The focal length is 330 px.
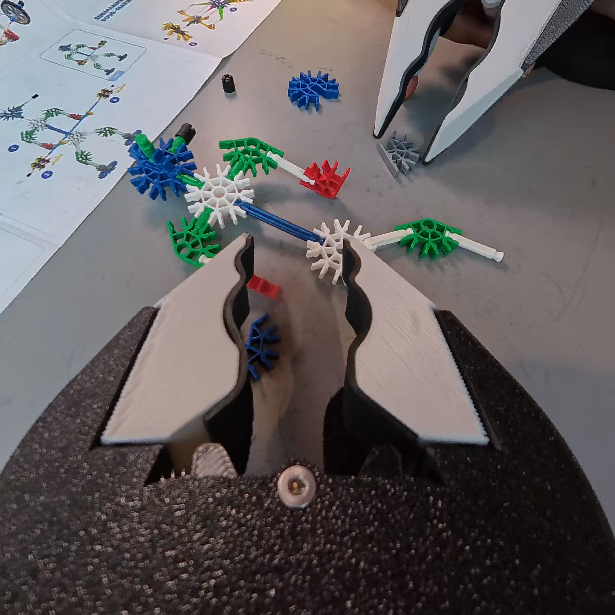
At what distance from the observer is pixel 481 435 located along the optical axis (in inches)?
2.63

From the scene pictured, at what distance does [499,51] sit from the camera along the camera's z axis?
16.8cm

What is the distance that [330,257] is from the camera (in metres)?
0.177

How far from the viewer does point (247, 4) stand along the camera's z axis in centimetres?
27.8

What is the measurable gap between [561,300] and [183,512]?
0.665 ft

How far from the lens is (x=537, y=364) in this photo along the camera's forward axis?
0.550 ft

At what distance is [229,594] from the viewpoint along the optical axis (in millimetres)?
45

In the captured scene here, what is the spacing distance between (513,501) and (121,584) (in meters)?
0.059

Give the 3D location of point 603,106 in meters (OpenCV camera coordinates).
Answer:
(0.219, -0.150, 0.235)

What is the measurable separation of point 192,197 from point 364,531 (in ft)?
0.578

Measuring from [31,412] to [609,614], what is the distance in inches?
7.77

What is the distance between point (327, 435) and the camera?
155 millimetres

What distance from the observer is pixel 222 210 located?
0.587ft

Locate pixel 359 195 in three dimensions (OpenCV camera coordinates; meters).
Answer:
(0.033, -0.072, 0.203)

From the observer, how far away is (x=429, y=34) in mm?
179

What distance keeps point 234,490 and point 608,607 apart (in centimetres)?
5.2

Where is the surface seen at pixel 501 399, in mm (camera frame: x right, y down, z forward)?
(41, 19, 73)

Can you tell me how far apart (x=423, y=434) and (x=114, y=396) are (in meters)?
0.063
